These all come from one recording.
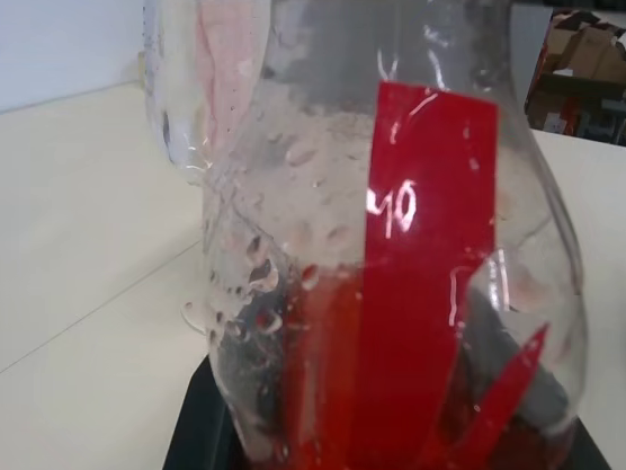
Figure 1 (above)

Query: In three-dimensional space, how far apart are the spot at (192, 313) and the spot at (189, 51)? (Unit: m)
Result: Roughly 0.163 m.
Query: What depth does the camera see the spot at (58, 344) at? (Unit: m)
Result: Estimated at 0.255 m.
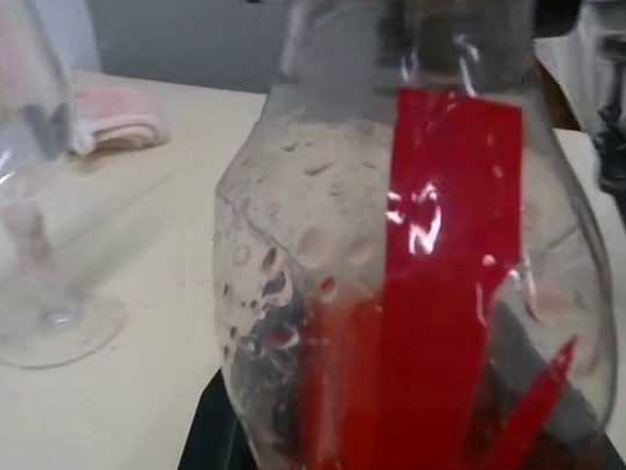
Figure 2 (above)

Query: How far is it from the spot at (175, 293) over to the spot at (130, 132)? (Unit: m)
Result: About 0.290 m apart.
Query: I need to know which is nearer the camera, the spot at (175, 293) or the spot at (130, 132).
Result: I'd say the spot at (175, 293).
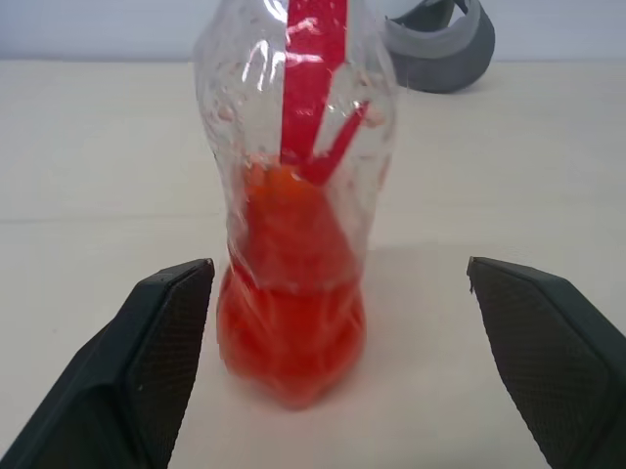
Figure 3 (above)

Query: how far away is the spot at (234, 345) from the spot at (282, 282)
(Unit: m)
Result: I'd say 0.030 m.
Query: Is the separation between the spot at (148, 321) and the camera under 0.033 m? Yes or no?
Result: No.
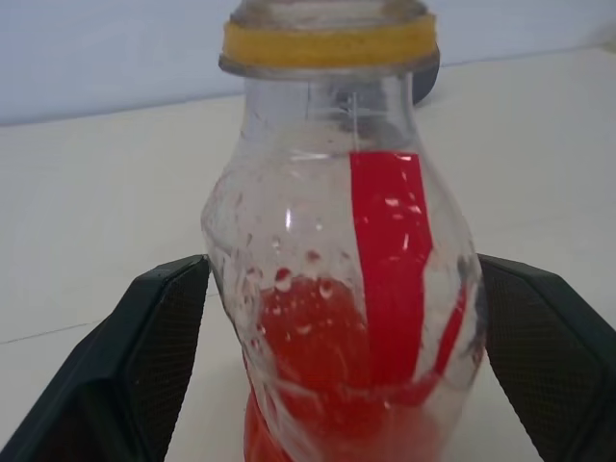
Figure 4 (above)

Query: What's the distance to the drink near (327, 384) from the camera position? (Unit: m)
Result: Looks like 0.088 m.
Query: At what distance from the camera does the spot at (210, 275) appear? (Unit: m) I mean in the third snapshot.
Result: Around 0.102 m.
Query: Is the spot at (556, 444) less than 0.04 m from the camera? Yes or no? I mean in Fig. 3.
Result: No.
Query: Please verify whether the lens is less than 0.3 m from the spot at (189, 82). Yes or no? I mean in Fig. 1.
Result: Yes.
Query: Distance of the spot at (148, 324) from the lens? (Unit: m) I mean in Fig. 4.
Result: 0.065 m from the camera.
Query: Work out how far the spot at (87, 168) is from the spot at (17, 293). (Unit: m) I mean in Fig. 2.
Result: They're about 0.206 m apart.
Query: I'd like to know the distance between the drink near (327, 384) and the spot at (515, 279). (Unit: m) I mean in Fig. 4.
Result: Roughly 0.047 m.
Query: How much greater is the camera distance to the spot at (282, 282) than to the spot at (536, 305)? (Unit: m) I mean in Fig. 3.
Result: It's 0.050 m deeper.
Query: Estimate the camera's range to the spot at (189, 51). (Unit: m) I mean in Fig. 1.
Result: Close to 0.176 m.
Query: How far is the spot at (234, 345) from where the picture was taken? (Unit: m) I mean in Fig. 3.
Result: 0.132 m from the camera.
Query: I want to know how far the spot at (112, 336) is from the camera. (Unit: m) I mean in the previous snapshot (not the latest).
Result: Approximately 0.063 m.
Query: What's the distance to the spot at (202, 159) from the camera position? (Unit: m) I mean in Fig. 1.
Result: Roughly 0.197 m.
